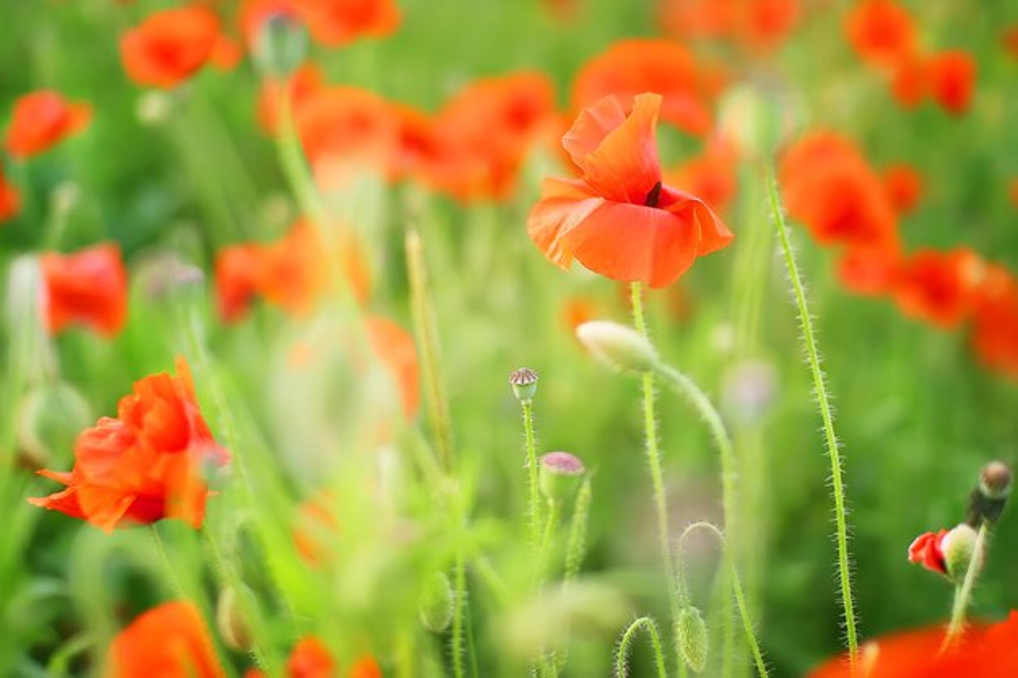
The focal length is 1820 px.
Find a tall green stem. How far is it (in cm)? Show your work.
Position in the image: (823, 413)
Edge pixels: (770, 169), (852, 672)
Span in the image = sqrt((852 - 770)^2 + (672 - 169)^2) = 510 px
Real span ≈ 14.6 cm
Distance from the camera = focal length * real span / span in the image = 1820 * 14.6 / 510 = 52.1 cm
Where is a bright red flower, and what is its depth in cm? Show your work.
Position in the image: (142, 459)
Edge pixels: (72, 516), (200, 412)
Span in the image = sqrt((200 - 72)^2 + (516 - 412)^2) = 165 px
Real span ≈ 4.6 cm
Distance from the camera = focal length * real span / span in the image = 1820 * 4.6 / 165 = 50.7 cm
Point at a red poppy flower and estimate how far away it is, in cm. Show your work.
Position in the image: (622, 202)
Edge pixels: (574, 124), (670, 282)
Span in the image = sqrt((670 - 574)^2 + (282 - 124)^2) = 185 px
Real span ≈ 5.3 cm
Distance from the camera = focal length * real span / span in the image = 1820 * 5.3 / 185 = 52.1 cm
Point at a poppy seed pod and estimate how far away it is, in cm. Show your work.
Position in the image: (617, 347)
Edge pixels: (578, 327), (656, 365)
Span in the image = sqrt((656 - 578)^2 + (365 - 327)^2) = 87 px
Real span ≈ 2.5 cm
Distance from the camera = focal length * real span / span in the image = 1820 * 2.5 / 87 = 52.3 cm
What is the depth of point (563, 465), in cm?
51.8
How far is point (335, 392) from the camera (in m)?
0.682
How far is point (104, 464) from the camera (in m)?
0.509
